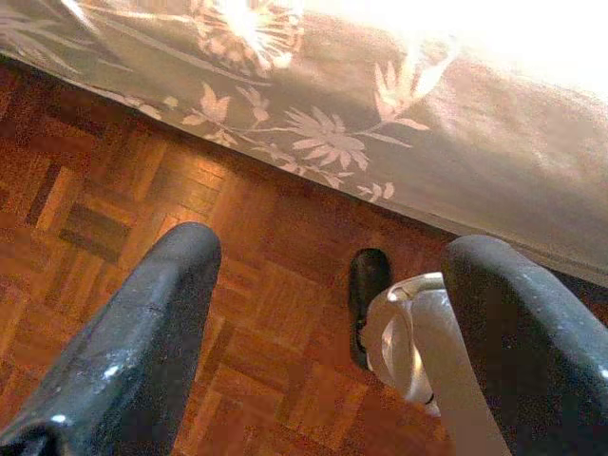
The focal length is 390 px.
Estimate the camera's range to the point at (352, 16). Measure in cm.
About 24.6 centimeters

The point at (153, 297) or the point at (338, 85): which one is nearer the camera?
The point at (153, 297)

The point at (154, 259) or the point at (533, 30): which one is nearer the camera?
The point at (154, 259)

